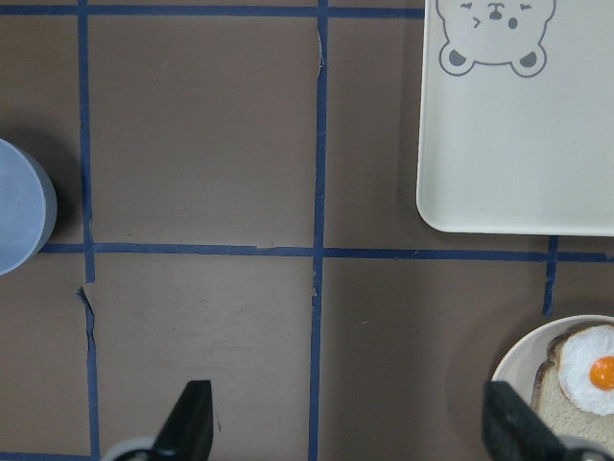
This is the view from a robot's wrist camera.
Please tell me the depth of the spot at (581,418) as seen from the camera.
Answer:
around 464 millimetres
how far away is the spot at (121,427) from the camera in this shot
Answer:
around 488 millimetres
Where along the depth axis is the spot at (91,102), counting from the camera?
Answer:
around 452 millimetres
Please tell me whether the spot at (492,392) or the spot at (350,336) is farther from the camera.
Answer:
the spot at (350,336)
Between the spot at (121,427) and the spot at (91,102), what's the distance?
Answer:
around 349 millimetres
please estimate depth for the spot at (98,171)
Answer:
around 460 millimetres
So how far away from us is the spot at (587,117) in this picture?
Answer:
around 440 millimetres
